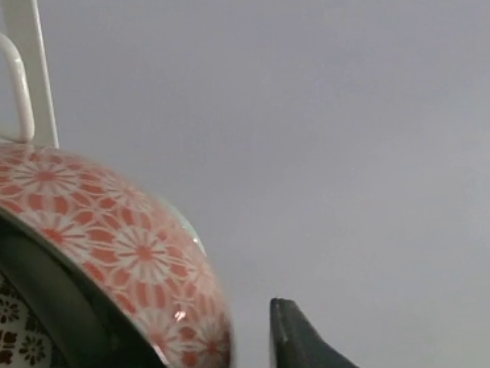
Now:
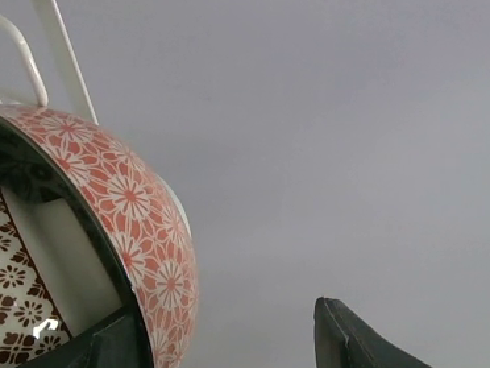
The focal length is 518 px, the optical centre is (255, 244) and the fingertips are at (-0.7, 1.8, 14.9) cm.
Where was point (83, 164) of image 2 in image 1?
[78, 226]
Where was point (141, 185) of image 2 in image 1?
[153, 231]
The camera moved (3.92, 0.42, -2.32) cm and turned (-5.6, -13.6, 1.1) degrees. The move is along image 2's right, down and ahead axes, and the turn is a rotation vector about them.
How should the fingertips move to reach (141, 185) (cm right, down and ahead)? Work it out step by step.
Match in image 1: (153, 231)
Lens distortion: small
Corrected for the turn = (153, 231) rotated by (5.6, 13.6, -1.1) degrees = (276, 181)
Disparity in x = 276 - 141 = 135 px
Pixels from centre = 276 - 255 = 21 px
Depth = (focal length × move right - pixels from centre × move ahead) / disparity = (518 × 3.92 - 21 × (-2.32)) / 135 = (2030.56 - (-48.72)) / 135 = 2079.28 / 135 = 15.4 cm
Right of the camera = (x - centre x) × depth / focal length = (141 - 255) × 15.4 / 518 = -3.4 cm
Down from the camera = (y - centre y) × depth / focal length = (185 - 244) × 15.4 / 518 = -1.8 cm
From the fingertips = (right, down, depth) - fingertips = (-3.4, -1.8, 15.4) - (-0.7, 1.8, 14.9) = (-2.7, -3.6, 0.5) cm
Would closing now pinch that exact spot? no
